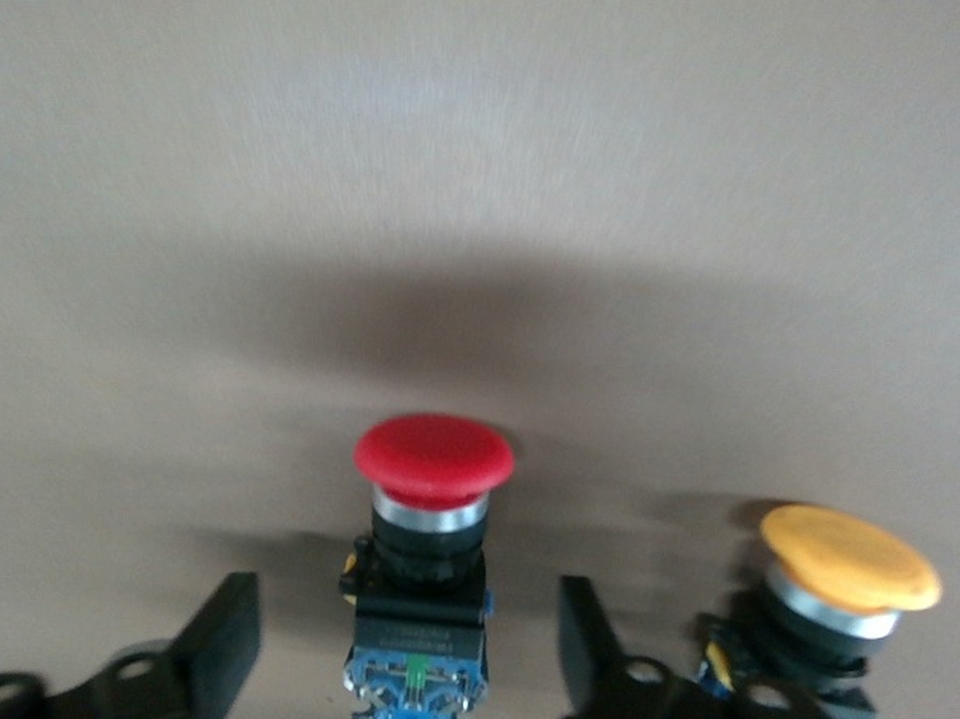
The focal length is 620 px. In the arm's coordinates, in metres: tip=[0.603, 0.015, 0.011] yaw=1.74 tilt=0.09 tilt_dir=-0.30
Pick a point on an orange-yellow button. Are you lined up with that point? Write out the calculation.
Orange-yellow button: at (855, 565)
Spot straight below the gripper: (414, 600)
Gap right in the image: about 0.108 m
Gap up in the image: about 0.016 m
Image right, in the arm's axes = (cos(yaw), sin(yaw)) = (cos(1.74), sin(1.74)) = (-0.168, 0.986)
Image up, in the arm's axes = (-sin(yaw), cos(yaw)) = (-0.986, -0.168)
Move = gap right * image right + gap up * image up = 0.108 * (-0.168, 0.986) + 0.016 * (-0.986, -0.168) = (-0.034, 0.104) m
Target = tip + move = (0.603, 0.015) + (-0.034, 0.104) = (0.569, 0.119) m
Distance to move = sqrt((-0.034)^2 + 0.104^2) = 0.109 m
Lined up (within 0.02 m)? 0.109 >= 0.02, so no
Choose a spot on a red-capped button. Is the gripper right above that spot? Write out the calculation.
Red-capped button: at (430, 462)
Spot straight below the gripper: (414, 600)
Gap right in the image: about 0.006 m
Gap up in the image: about 0.042 m
Image right, in the arm's axes = (cos(yaw), sin(yaw)) = (cos(1.74), sin(1.74)) = (-0.168, 0.986)
Image up, in the arm's axes = (-sin(yaw), cos(yaw)) = (-0.986, -0.168)
Move = gap right * image right + gap up * image up = 0.006 * (-0.168, 0.986) + 0.042 * (-0.986, -0.168) = (-0.042, -0.001) m
Target = tip + move = (0.603, 0.015) + (-0.042, -0.001) = (0.561, 0.014) m
Distance to move = sqrt((-0.042)^2 + (-0.001)^2) = 0.042 m
Lined up (within 0.02 m)? 0.042 >= 0.02, so no
